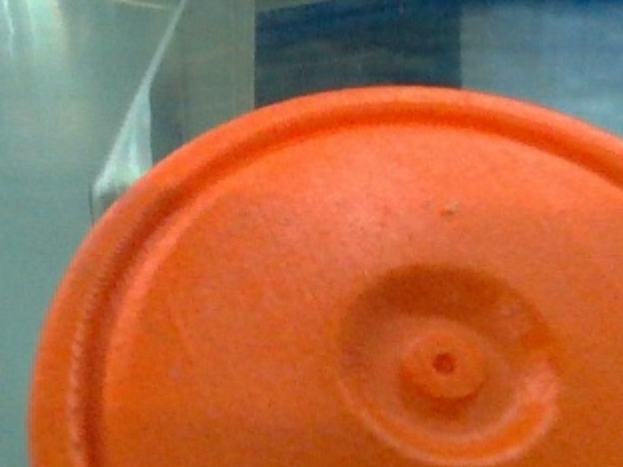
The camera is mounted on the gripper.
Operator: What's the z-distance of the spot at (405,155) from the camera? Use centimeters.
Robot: 6.9 cm
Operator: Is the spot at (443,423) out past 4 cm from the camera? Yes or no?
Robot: Yes
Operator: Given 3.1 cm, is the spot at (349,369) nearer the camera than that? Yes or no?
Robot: No
